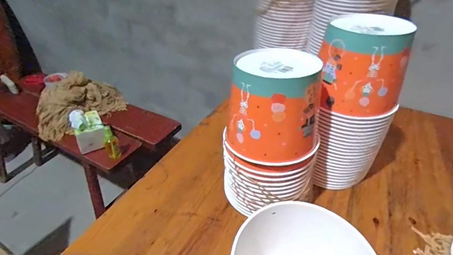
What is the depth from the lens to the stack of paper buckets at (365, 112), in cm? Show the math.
Edges: (374, 14), (332, 189)
Actual size across the line of sight ≈ 34.2 cm
Apparent size = √((374 - 332)² + (189 - 14)²) = 180 px
Focal length ≈ 270 px
Depth = focal length · actual size / apparent size = 270 · 34.2 / 180 = 51.3 cm
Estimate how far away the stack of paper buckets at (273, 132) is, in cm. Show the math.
Edges: (255, 49), (248, 216)
Actual size across the line of sight ≈ 28.1 cm
Apparent size = √((255 - 248)² + (216 - 49)²) = 167 px
Depth = focal length · actual size / apparent size = 270 · 28.1 / 167 = 45.4 cm
